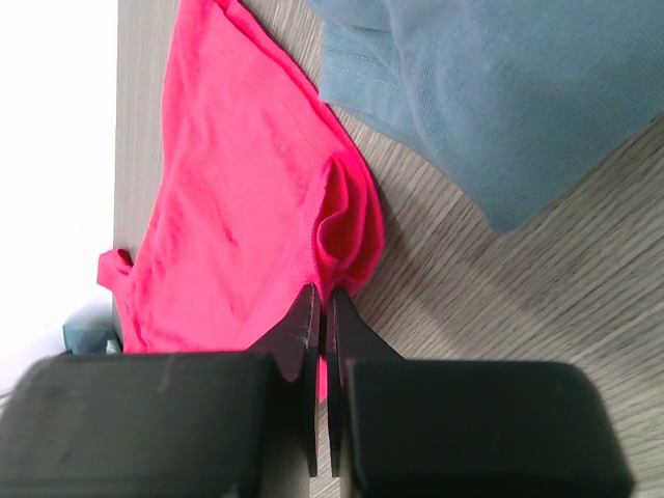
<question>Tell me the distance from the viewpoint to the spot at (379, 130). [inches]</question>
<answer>6.5</answer>
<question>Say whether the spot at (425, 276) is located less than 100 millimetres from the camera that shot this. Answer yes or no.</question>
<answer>no</answer>
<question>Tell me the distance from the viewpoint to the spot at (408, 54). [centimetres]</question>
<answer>12.4</answer>
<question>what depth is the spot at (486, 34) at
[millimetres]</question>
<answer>92</answer>
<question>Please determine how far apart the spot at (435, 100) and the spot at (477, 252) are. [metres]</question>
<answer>0.060</answer>
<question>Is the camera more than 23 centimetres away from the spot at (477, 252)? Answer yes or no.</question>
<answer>no</answer>
